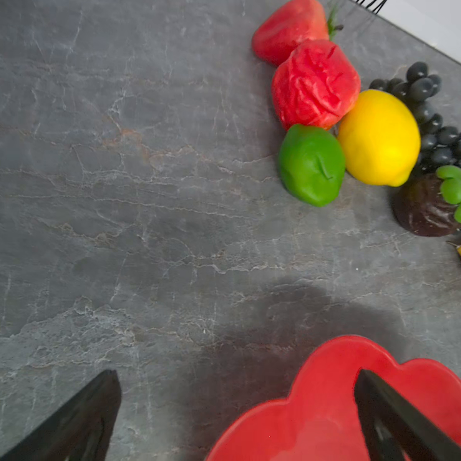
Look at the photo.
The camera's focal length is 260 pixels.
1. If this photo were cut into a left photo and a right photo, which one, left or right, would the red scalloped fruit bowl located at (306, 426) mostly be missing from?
left
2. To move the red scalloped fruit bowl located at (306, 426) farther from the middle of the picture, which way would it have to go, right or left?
right
